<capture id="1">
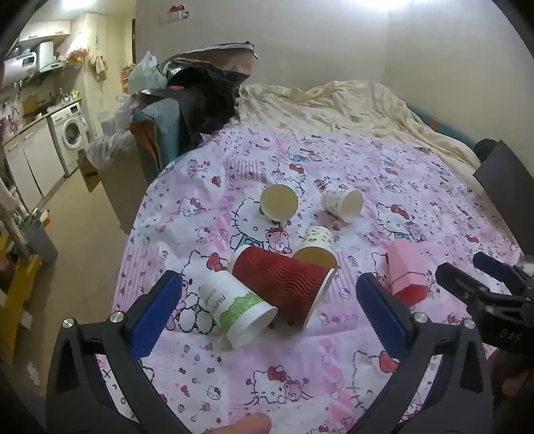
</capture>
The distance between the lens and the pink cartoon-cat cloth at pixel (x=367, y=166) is 59.2 cm.
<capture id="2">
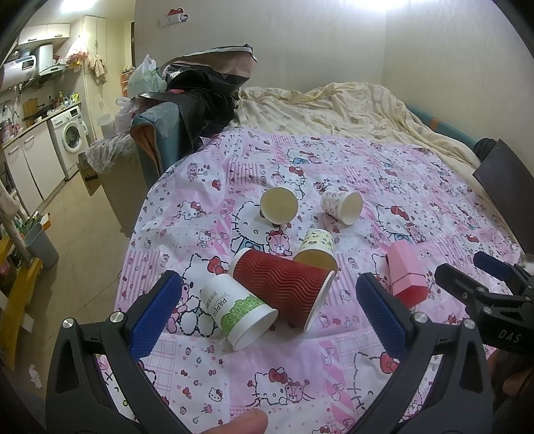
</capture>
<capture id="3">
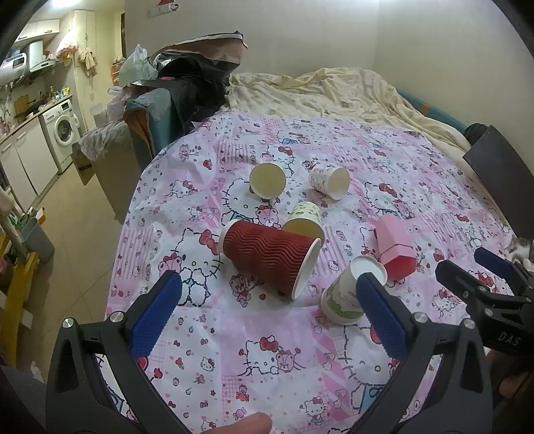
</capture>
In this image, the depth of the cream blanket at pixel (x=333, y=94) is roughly 114.4 cm.
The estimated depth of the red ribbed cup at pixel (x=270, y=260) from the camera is 24.4 cm.
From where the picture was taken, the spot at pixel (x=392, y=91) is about 108.3 cm away.
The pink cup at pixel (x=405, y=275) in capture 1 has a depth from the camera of 26.1 cm.
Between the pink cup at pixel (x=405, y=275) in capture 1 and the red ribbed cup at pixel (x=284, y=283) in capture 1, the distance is 20.0 cm.
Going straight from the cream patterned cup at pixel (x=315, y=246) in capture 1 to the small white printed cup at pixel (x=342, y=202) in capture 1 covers 14.0 cm.
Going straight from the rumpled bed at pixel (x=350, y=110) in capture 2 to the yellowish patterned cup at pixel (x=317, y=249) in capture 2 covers 123.2 cm.
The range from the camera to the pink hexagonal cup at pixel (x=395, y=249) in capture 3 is 27.7 cm.
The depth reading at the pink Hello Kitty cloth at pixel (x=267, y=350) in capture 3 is 21.3 cm.
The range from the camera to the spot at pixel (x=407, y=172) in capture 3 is 53.5 cm.
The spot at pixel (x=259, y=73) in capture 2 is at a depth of 130.7 cm.
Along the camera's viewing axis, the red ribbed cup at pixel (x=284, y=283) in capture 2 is 23.1 cm out.
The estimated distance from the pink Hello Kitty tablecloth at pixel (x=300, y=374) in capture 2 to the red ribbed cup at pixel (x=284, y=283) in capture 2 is 12.5 cm.
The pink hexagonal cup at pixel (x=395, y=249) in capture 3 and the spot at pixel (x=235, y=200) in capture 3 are 30.3 cm apart.
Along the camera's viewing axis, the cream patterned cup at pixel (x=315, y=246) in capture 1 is 27.7 cm out.
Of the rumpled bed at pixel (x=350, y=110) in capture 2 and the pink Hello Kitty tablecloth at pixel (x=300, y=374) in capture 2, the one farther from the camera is the rumpled bed.
